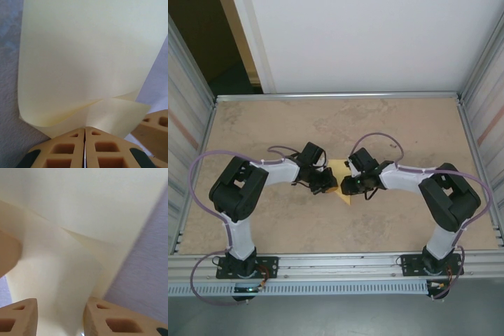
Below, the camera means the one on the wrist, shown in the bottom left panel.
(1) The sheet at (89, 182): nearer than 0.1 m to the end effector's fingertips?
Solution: Yes
